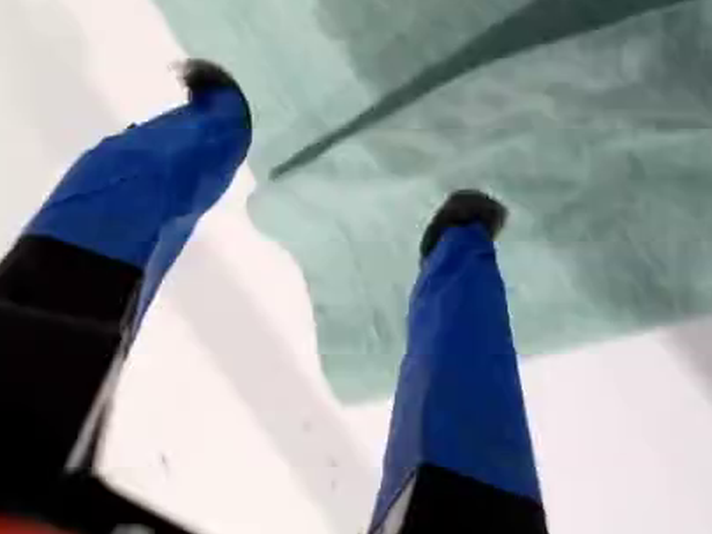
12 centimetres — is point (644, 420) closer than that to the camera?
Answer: Nope
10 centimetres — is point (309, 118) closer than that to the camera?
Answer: Nope
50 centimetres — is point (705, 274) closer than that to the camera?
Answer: Yep
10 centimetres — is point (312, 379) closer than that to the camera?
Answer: Nope
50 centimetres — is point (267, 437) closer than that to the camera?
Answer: Yep
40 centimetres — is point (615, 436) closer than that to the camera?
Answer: Yep
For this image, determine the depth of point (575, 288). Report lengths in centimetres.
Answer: 20.4
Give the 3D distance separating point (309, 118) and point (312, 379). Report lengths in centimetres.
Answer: 9.0
